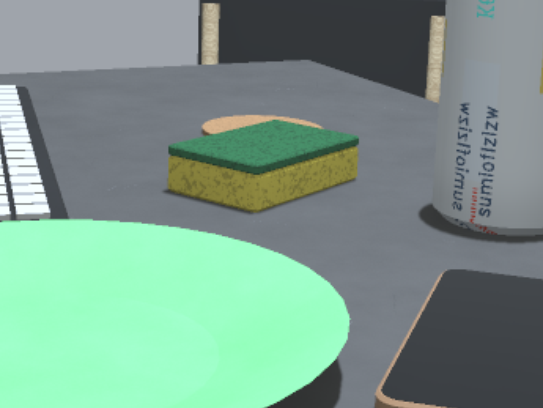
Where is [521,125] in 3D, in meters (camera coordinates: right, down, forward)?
(0.134, -0.042, 0.632)

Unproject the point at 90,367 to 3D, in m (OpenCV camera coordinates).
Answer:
(-0.068, 0.062, 0.467)

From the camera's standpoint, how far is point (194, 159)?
27.60 inches

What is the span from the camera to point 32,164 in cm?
70.3

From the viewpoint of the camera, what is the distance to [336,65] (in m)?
2.00

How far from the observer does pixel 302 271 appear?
52.3 centimetres

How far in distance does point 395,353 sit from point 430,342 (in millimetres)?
17

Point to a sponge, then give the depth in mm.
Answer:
(262, 164), 677 mm

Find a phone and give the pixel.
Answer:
(494,358)

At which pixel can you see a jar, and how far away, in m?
(515, 90), 0.627 m

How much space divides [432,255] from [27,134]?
29.2 centimetres

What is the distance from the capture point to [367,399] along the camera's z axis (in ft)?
1.49

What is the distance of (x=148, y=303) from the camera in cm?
53.3

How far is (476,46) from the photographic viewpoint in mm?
632

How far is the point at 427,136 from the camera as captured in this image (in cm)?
88.7
